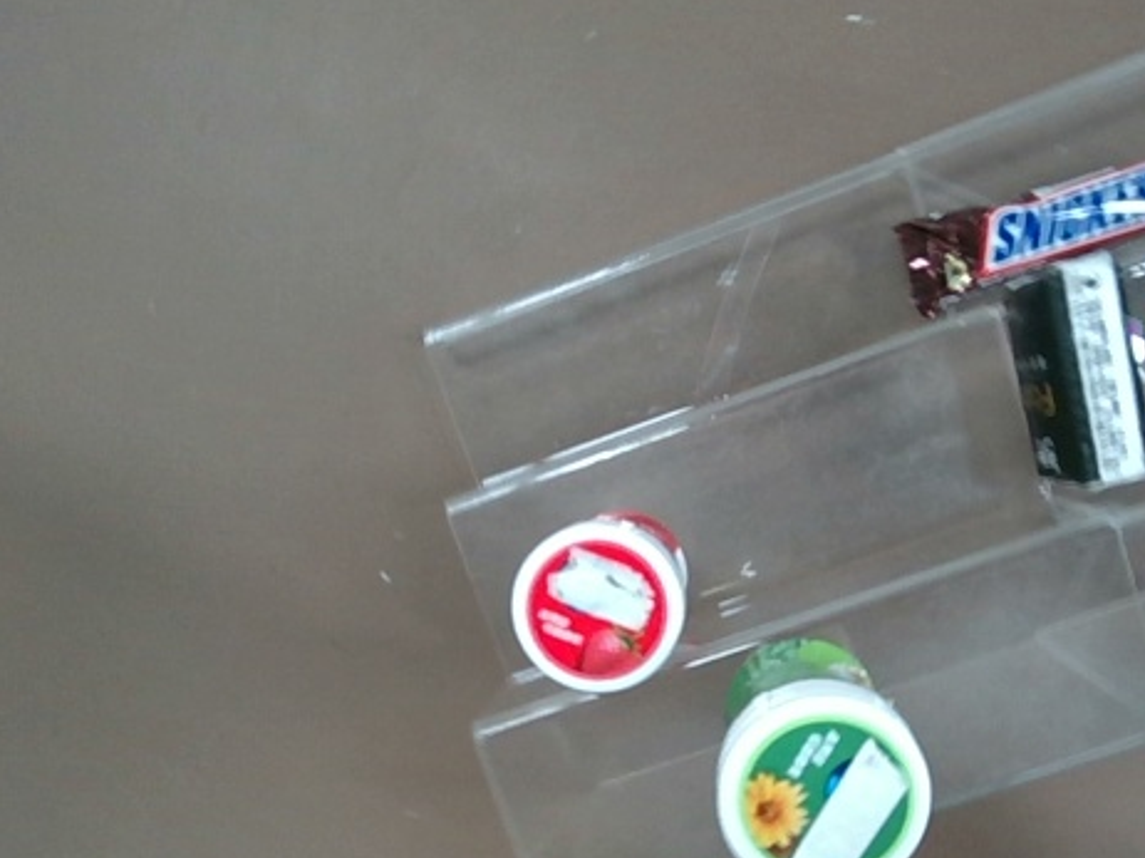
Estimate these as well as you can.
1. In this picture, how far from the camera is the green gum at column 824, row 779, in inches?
about 9.6 in
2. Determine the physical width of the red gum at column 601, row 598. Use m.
about 0.055 m
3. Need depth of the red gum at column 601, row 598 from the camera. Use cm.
about 30.4 cm
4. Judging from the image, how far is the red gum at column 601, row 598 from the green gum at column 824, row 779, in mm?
about 97 mm
